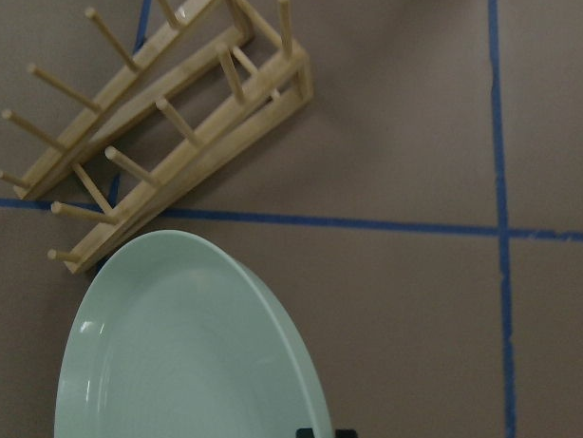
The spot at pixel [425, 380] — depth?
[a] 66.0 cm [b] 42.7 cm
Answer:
[b]
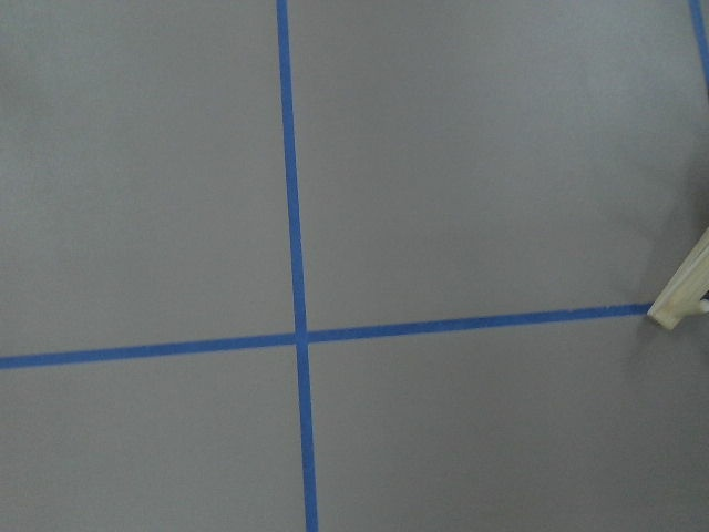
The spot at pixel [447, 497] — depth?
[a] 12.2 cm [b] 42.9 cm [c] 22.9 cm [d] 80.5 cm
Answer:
[b]
